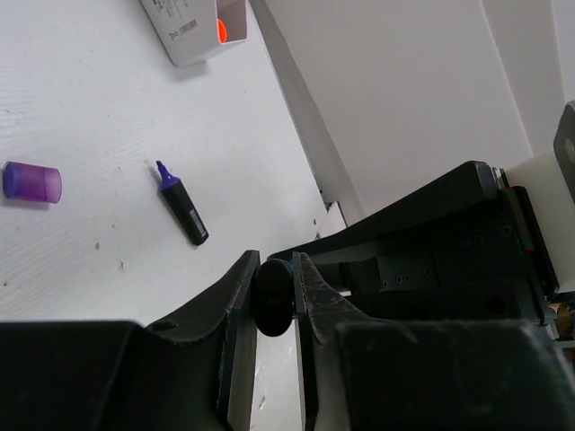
* **estimated depth of the loose purple cap located at (32, 181):** 24.0 centimetres.
* **the uncapped purple highlighter located at (182, 202) z-depth:** 37.1 centimetres.
* **Euclidean the spot at pixel (82, 262)–the uncapped purple highlighter located at (182, 202):** 12.2 centimetres.
